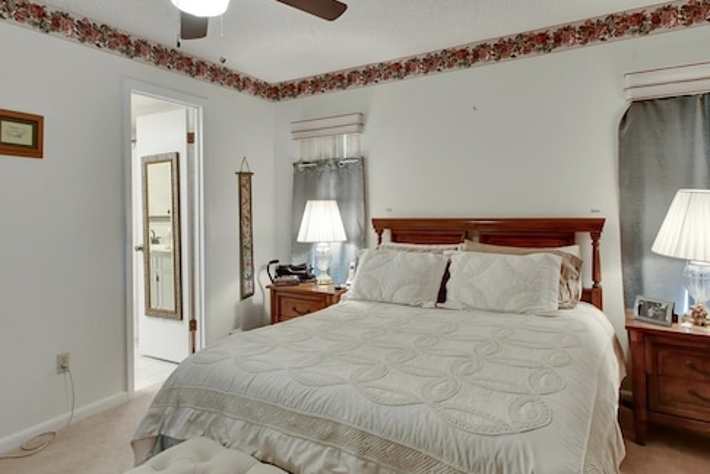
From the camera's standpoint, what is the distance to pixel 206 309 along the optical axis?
11.8ft

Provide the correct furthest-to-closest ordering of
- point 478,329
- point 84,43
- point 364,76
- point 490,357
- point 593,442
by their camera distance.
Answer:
point 364,76
point 84,43
point 478,329
point 490,357
point 593,442

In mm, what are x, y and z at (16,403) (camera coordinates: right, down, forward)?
(-1880, 921, 2384)

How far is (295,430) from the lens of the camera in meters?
1.41

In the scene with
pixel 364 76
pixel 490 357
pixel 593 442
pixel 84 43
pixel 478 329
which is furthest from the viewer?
pixel 364 76

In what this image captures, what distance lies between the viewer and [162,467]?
4.50 feet

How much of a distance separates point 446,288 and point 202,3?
2.04 metres

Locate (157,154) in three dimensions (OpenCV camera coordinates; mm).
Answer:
(-1703, -706, 3778)

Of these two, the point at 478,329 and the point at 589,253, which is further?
the point at 589,253

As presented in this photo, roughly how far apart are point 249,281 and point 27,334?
180 centimetres

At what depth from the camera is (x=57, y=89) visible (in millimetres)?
2576

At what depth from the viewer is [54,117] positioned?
256cm

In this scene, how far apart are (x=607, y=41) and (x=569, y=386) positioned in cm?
241

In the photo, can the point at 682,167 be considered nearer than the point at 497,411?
No

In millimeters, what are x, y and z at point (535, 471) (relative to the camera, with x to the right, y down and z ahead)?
(432, 566, 1104)

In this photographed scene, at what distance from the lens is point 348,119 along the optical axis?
377 cm

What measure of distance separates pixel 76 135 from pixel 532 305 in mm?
2854

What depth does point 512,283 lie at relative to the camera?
8.51ft

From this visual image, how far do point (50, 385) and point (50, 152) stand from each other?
1368 millimetres

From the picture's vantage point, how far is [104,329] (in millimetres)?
2846

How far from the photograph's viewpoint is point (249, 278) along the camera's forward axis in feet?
13.1

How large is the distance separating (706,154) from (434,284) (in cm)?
168

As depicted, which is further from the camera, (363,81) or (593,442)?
(363,81)
